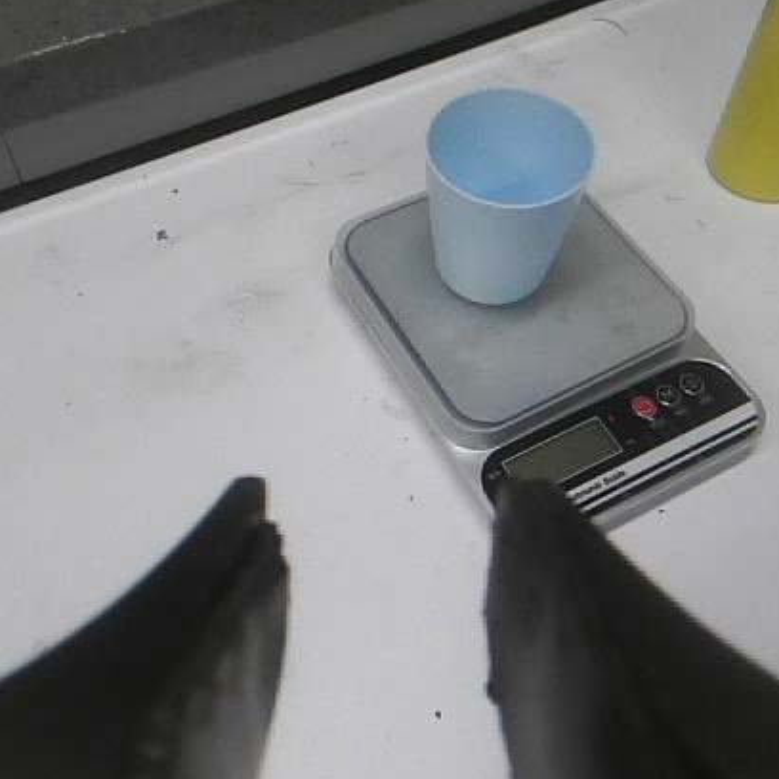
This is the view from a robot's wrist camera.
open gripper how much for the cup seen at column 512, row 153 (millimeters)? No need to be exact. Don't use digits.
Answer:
Sixty-six millimetres
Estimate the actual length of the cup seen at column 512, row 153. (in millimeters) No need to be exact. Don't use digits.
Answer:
Ninety-nine millimetres
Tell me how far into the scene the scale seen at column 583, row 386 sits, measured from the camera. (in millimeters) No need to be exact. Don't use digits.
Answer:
Four hundred thirty-seven millimetres
